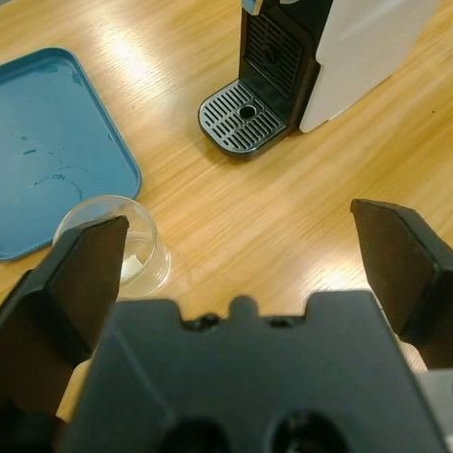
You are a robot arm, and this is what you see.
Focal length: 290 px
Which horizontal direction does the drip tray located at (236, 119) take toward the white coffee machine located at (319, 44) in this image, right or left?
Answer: Right.
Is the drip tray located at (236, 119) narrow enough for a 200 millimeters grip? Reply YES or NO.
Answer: YES.
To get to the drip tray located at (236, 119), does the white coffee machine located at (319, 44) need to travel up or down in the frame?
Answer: Down.
